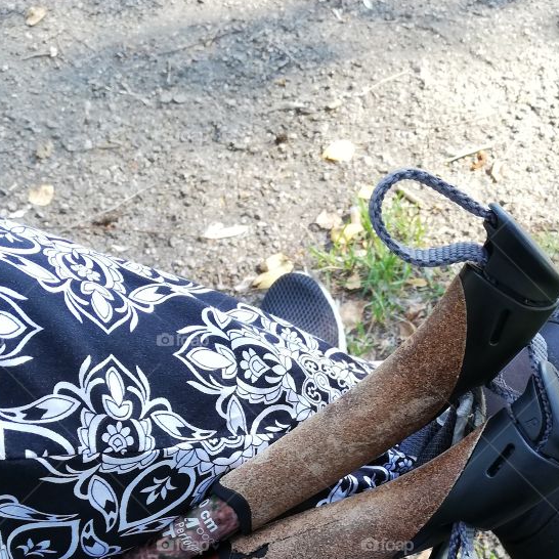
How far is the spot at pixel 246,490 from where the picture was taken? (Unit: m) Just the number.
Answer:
0.795
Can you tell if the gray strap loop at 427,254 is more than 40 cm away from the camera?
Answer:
Yes.
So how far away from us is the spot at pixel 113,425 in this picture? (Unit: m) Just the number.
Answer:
0.755
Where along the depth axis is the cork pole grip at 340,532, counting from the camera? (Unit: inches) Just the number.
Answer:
31.0
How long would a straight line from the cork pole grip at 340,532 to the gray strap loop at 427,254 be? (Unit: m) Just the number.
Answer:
0.163
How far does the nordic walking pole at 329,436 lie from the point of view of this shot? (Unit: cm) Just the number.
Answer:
79.1
